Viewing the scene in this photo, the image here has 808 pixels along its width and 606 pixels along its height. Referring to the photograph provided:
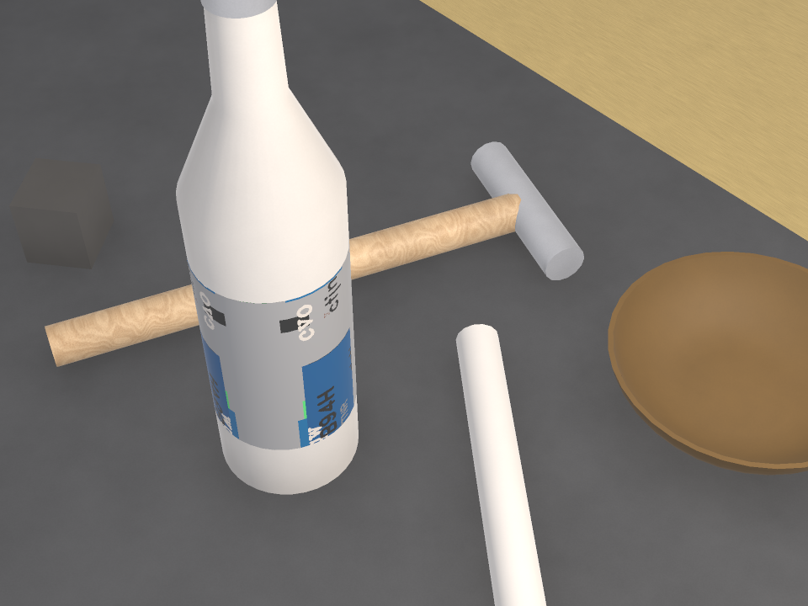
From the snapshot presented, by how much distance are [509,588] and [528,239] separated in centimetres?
25.2

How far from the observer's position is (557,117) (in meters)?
0.878

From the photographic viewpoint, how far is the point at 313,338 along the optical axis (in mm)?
576

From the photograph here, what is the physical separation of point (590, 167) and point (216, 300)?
1.202 ft

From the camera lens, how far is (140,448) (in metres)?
0.679

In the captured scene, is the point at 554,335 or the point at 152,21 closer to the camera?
the point at 554,335

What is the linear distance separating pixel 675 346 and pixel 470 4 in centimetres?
152.8

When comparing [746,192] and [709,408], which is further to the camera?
[746,192]

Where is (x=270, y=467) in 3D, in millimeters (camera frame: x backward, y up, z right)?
(-641, -86, -70)

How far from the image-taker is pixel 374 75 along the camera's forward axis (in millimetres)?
913

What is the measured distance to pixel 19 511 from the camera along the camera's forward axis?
25.64 inches

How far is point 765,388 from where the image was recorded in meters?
0.702

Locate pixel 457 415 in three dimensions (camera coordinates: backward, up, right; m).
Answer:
(-0.694, -0.064, 0.030)

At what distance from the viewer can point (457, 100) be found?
0.892m

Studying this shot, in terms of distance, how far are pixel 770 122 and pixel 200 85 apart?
4.112 feet

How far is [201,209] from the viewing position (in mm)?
525
